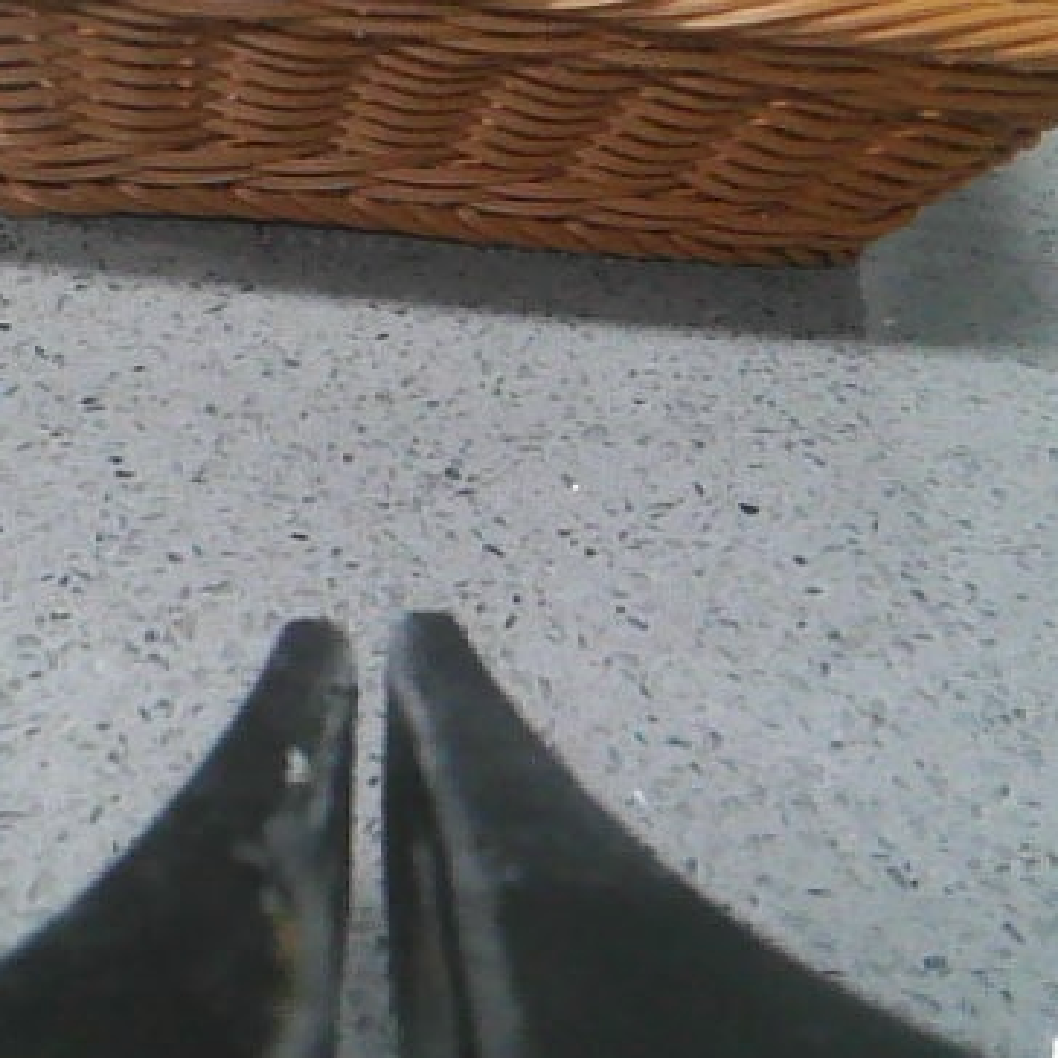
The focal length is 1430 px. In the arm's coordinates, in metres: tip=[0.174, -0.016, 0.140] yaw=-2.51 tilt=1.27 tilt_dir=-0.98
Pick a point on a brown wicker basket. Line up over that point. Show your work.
Brown wicker basket: at (457, 4)
Spot straight below the gripper: (289, 1026)
Error right in the picture ≈ 0.009 m
Error up in the picture ≈ 0.121 m
Picture right, in the arm's axes = (cos(yaw), sin(yaw)) = (cos(-2.51), sin(-2.51)) = (-0.807, -0.590)
Picture up, in the arm's axes = (-sin(yaw), cos(yaw)) = (0.590, -0.807)
Move = error right × picture right + error up × picture up = 0.009 × (-0.807, -0.590) + 0.121 × (0.590, -0.807) = (0.064, -0.103) m
New position = tip + move = (0.174, -0.016) + (0.064, -0.103) = (0.238, -0.119) m
Distance to move = √(0.064² + (-0.103)²) = 0.121 m
Lined up already (within 0.02 m)? 0.121 ≥ 0.02, so no
